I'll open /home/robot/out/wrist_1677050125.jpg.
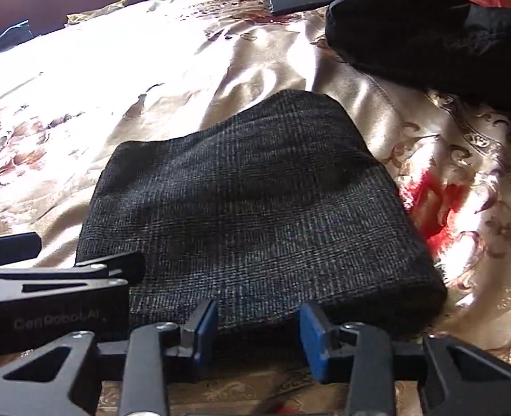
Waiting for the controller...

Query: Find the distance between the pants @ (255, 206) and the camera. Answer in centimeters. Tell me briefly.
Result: It's 25.2 cm away.
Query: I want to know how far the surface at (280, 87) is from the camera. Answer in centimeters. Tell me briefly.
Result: About 39.3 cm.
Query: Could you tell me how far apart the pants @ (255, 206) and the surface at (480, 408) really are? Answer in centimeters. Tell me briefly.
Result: About 20.7 cm, straight-line.
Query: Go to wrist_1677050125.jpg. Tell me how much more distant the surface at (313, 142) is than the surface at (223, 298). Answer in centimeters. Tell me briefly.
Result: 7.9 cm, approximately.
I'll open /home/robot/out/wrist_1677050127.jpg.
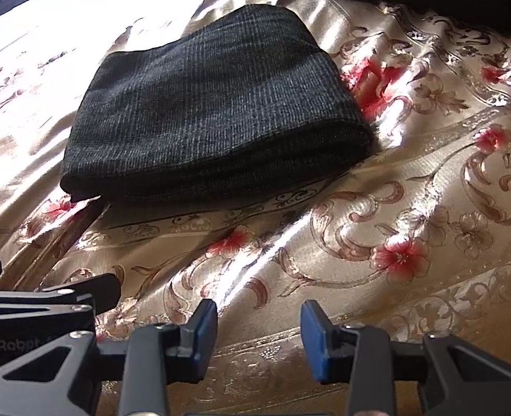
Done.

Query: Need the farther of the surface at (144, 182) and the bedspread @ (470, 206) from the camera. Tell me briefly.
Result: the surface at (144, 182)
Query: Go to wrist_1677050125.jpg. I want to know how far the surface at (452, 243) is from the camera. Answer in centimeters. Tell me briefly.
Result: The camera is 22.5 cm from the surface at (452, 243).
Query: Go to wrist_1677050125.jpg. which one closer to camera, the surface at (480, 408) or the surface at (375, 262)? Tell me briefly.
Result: The surface at (480, 408), by the look of it.
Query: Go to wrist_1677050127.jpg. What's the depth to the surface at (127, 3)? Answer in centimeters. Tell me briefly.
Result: Roughly 58.8 cm from the viewpoint.
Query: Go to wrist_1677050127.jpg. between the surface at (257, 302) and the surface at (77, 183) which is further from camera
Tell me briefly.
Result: The surface at (77, 183) is the more distant one.
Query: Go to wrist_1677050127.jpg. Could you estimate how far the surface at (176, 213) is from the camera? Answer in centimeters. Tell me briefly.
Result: I'd say 25.4 cm.
